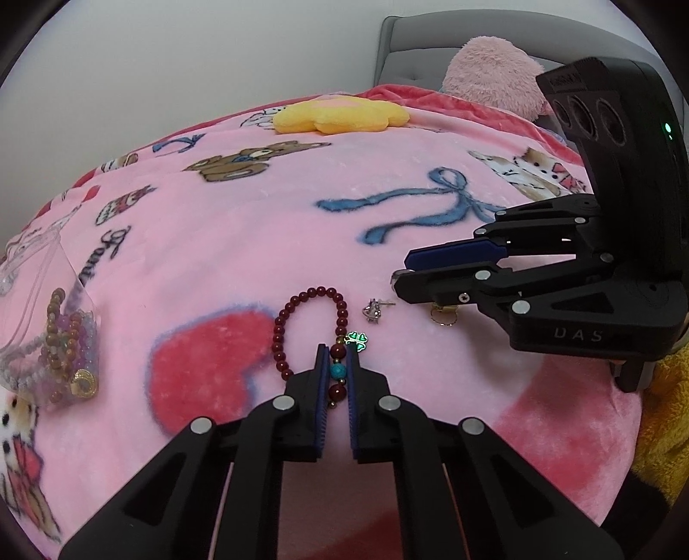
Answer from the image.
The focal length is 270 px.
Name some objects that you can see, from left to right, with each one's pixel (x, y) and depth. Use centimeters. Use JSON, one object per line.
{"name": "yellow plush cushion", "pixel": [334, 114], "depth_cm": 45.3}
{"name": "silver stud earring", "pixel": [372, 312], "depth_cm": 14.0}

